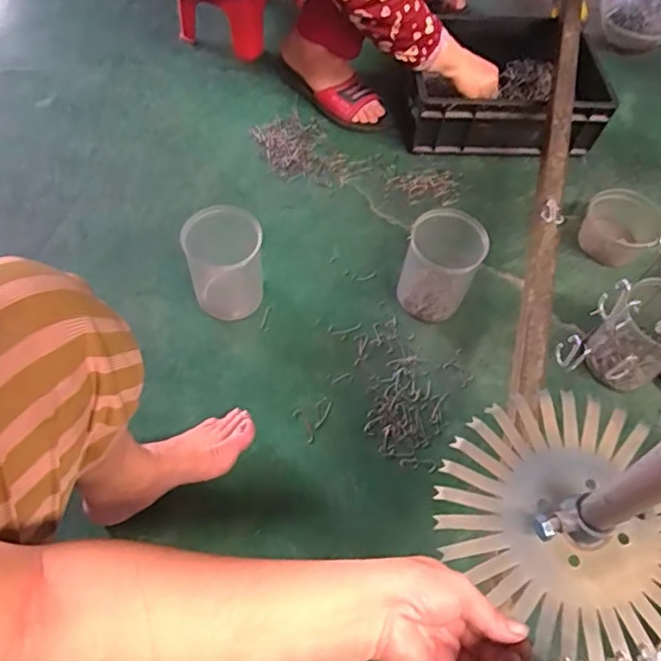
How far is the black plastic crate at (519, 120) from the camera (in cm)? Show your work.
Opposite edges: (407, 96), (616, 96)
Actual size: about 37.7 cm
Apparent size = 616 - 407 = 209 px
Focal length: about 580 px
Distance from the camera = focal length * actual size / apparent size = 580 * 37.7 / 209 = 104.6 cm
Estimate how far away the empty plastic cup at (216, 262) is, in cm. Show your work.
Opposite edges: (222, 204), (222, 320)
Actual size: about 16.6 cm
Apparent size = 320 - 204 = 116 px
Distance from the camera = focal length * actual size / apparent size = 580 * 16.6 / 116 = 83.0 cm
